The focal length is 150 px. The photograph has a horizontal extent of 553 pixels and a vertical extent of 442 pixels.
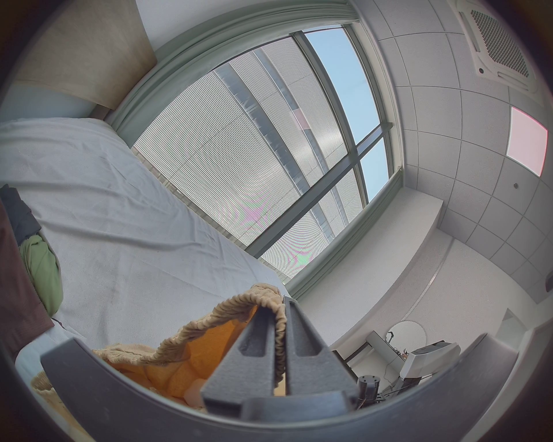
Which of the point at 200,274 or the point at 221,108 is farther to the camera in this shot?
the point at 221,108

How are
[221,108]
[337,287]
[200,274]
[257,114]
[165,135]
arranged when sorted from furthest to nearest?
[337,287], [257,114], [221,108], [165,135], [200,274]

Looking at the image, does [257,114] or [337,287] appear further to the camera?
[337,287]

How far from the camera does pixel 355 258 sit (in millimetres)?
1961

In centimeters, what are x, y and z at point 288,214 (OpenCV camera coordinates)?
(13.1, -6.7, 152.1)

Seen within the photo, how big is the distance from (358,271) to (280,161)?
173.4 cm

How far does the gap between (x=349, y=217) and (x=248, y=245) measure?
1.45 m

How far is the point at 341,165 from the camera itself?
1.57m

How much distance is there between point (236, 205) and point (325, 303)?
1.68 m

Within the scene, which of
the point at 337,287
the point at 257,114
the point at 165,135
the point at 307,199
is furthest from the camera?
the point at 337,287

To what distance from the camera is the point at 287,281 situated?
1.90m

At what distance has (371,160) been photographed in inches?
70.60

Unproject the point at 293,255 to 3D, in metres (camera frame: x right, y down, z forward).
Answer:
(0.218, 0.415, 1.752)

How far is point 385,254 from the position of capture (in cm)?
174.6

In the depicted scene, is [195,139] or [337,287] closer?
[195,139]

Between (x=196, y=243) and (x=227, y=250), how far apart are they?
0.31 meters

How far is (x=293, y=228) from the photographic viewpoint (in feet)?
5.13

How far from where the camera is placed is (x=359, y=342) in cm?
170.8

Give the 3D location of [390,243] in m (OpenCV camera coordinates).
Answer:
(1.633, 0.321, 1.785)

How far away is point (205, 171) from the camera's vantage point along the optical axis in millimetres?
1030

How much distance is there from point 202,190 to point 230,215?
334 mm

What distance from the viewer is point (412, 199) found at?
1.93 metres

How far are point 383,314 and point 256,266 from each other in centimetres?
224.4
